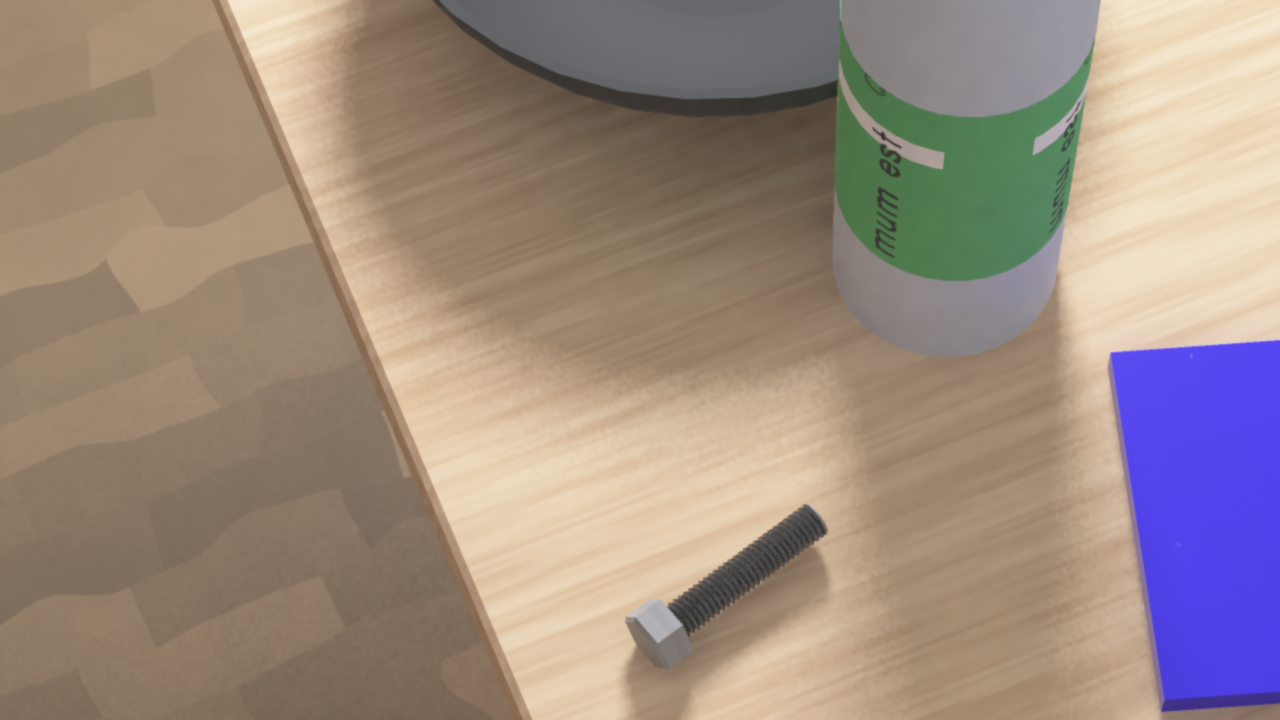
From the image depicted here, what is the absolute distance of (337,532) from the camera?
178.5cm

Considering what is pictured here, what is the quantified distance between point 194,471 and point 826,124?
1.03 meters

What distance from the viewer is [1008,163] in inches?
28.32

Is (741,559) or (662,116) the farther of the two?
(662,116)

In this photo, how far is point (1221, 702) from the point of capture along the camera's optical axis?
74.8cm

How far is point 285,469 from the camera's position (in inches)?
71.09

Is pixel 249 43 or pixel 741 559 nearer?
pixel 741 559

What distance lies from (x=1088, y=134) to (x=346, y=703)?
98.1 cm

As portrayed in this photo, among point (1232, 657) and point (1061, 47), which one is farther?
point (1232, 657)

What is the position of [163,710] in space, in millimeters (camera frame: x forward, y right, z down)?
(1735, -271, 199)

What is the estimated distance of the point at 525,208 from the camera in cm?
82.7

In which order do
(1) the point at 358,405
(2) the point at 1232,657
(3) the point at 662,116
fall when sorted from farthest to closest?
(1) the point at 358,405, (3) the point at 662,116, (2) the point at 1232,657

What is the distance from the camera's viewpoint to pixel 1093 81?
0.84 metres

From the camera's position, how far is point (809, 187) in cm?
82.7

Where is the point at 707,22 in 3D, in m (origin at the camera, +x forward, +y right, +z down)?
(0.849, 0.019, -0.094)

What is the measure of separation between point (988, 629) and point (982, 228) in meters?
0.10

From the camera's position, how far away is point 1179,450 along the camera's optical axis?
776mm

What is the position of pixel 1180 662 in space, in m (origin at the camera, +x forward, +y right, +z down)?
(0.748, 0.133, 0.074)

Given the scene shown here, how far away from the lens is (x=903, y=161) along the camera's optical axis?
724 millimetres

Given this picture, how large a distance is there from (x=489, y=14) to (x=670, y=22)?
0.05 m

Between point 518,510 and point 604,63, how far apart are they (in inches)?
5.17

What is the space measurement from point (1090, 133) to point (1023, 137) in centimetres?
12.5

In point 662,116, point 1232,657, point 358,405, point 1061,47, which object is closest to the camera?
point 1061,47
